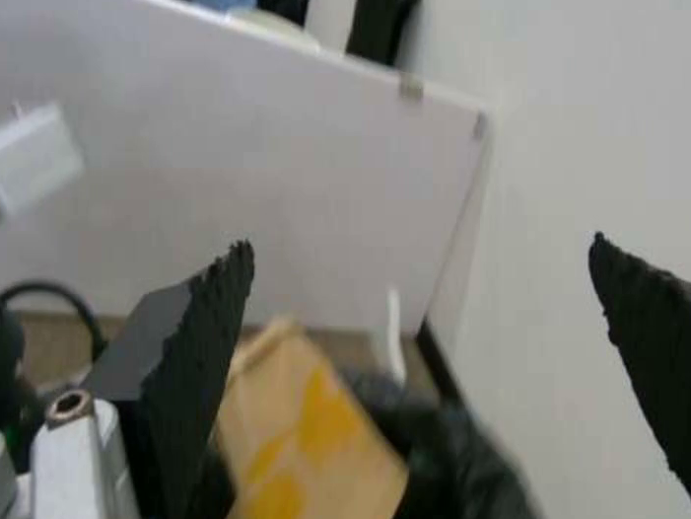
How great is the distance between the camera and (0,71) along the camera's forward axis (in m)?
0.640

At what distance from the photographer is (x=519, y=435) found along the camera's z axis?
2.570 feet

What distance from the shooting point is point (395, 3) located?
1190 mm

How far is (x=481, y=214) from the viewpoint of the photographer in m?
0.907

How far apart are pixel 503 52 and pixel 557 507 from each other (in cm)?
60.3

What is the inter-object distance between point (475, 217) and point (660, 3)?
16.08 inches

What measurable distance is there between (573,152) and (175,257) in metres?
0.649

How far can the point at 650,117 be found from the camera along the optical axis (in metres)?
0.606

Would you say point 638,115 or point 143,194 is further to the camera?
point 143,194

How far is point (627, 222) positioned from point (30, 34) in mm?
794

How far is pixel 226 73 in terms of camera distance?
71.6 cm

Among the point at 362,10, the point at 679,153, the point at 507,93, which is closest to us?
the point at 679,153

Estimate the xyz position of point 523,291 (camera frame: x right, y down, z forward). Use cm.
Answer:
(30.6, 4.1, 79.5)

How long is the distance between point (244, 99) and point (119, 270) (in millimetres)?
291

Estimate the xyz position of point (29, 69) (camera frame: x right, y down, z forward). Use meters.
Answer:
(-0.399, -0.180, 0.647)

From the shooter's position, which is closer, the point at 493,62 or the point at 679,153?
the point at 679,153

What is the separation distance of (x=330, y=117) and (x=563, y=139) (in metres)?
0.374

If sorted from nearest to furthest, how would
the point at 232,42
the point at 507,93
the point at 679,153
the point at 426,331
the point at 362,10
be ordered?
the point at 679,153 → the point at 232,42 → the point at 507,93 → the point at 426,331 → the point at 362,10

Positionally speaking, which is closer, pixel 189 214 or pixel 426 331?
pixel 189 214

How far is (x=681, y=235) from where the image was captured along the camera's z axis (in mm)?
557

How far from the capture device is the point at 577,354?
68.9 cm

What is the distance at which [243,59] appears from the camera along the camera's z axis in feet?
2.346

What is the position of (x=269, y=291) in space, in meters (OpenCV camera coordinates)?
(-0.136, 0.045, 0.896)
